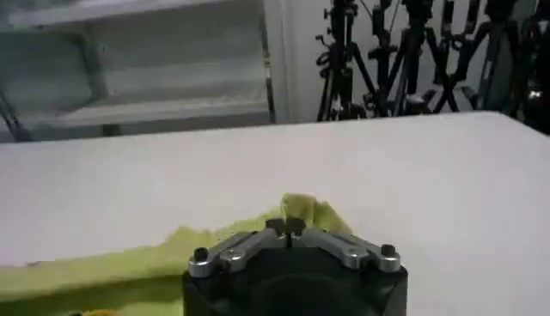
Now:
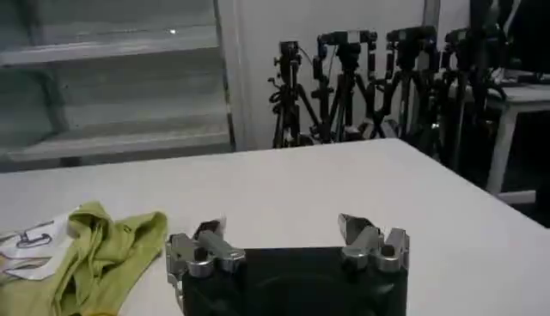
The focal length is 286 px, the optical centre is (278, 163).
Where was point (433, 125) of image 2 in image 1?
[531, 94]
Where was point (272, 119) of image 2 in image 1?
[319, 85]
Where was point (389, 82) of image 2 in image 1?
[470, 37]
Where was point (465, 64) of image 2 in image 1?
out of view
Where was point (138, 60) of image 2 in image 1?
[172, 18]
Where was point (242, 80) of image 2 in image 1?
[286, 39]
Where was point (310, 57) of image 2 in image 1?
[369, 7]
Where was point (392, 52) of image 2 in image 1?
[476, 0]
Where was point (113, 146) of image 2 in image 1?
[145, 114]
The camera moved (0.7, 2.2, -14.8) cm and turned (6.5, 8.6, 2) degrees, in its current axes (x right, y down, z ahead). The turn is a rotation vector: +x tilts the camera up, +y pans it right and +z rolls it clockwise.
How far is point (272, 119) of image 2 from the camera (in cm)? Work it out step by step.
In image 1: (319, 85)
Lens distortion: small
Corrected for the turn = (319, 85) rotated by (-6.5, -8.6, -2) degrees = (273, 119)
Disparity in x = 273 - 272 = 1 px, too small to triangulate
Estimated depth ~ 165.4 cm
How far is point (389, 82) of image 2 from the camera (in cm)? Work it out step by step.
In image 1: (470, 37)
Lens distortion: small
Corrected for the turn = (470, 37) rotated by (-6.5, -8.6, -2) degrees = (404, 77)
Disparity in x = 404 - 389 = 15 px
Pixels from centre = 404 - 278 = 126 px
Depth = (focal length * move right - pixels from centre * move ahead) / disparity = (286 * 0.7 - 126 * (-14.8)) / 15 = (200.2 - (-1864.8)) / 15 = 2065 / 15 = 137.7 cm
